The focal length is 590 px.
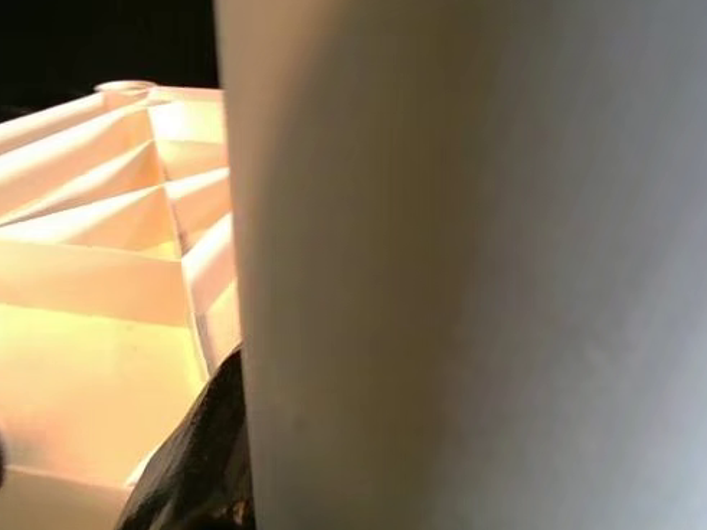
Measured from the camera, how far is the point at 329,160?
4.7 centimetres

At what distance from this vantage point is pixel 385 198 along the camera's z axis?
0.150 ft

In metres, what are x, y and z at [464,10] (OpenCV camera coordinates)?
(0.008, -0.017, 0.040)

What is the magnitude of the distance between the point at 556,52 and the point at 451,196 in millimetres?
12

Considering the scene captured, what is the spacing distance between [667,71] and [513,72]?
11 millimetres

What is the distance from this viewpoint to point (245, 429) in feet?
0.213

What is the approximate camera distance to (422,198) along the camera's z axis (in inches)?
1.77

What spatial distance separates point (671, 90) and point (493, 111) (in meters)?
0.012

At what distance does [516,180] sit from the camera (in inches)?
1.69

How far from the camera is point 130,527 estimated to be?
0.058 m

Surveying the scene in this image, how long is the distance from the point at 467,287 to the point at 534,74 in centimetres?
1.7

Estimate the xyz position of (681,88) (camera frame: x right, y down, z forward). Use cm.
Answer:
(2.3, -1.2, 4.0)

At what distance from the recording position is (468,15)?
40 millimetres

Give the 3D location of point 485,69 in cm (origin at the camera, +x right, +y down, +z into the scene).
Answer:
(0.9, -1.4, 4.1)

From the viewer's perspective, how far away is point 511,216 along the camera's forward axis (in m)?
0.044

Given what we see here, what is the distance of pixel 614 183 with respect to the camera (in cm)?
4.2

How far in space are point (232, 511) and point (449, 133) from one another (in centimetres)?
4.2
